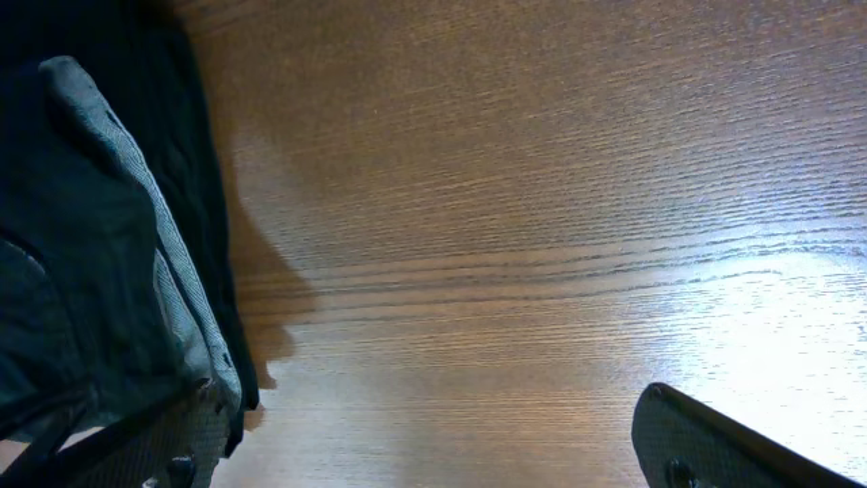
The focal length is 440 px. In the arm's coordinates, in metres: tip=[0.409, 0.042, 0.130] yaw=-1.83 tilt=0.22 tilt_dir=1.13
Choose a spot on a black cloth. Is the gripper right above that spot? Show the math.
Black cloth: at (128, 46)
Spot straight below the gripper: (491, 208)
Gap right in the image: about -0.192 m
Gap up in the image: about 0.075 m
Image right, in the arm's axes = (cos(yaw), sin(yaw)) = (cos(-1.83), sin(-1.83)) = (-0.256, -0.967)
Image up, in the arm's axes = (-sin(yaw), cos(yaw)) = (0.967, -0.256)
Move = gap right * image right + gap up * image up = -0.192 * (-0.256, -0.967) + 0.075 * (0.967, -0.256) = (0.122, 0.166) m
Target = tip + move = (0.409, 0.042) + (0.122, 0.166) = (0.531, 0.208) m
Distance to move = sqrt(0.122^2 + 0.166^2) = 0.206 m
Lined up (within 0.02 m)? 0.206 >= 0.02, so no
